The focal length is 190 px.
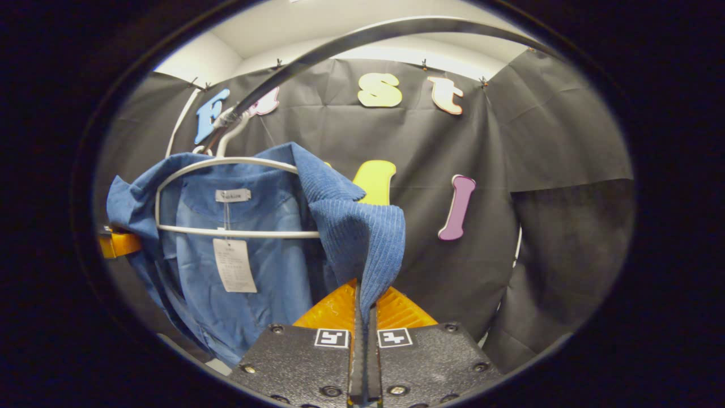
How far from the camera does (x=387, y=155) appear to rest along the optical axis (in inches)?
24.79

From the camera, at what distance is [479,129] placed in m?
0.681

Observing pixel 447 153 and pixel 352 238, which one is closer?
pixel 352 238

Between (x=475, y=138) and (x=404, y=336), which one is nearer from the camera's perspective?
(x=404, y=336)

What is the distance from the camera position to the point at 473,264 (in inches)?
26.04

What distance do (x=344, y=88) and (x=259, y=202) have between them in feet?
2.385

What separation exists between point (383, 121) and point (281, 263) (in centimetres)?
65.6

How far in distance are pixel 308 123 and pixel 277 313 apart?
26.69 inches

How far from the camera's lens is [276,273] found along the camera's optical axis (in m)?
0.175

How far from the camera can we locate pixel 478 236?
66.6cm

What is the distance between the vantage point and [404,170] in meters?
0.634

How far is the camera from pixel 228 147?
0.544m

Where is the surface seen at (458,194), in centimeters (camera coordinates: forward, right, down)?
(65.5, 37.4, -6.4)

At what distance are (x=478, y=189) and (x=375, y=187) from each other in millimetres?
457

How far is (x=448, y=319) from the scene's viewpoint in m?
0.648

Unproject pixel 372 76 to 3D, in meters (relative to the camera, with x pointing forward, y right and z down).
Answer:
(0.629, 0.038, -0.693)

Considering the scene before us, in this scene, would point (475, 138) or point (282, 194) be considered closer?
point (282, 194)

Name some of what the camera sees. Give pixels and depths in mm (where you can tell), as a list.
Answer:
- paper tag (234,265): 169 mm
- blue corduroy shirt (255,271): 176 mm
- black rail (338,47)
- white hanger (226,160)
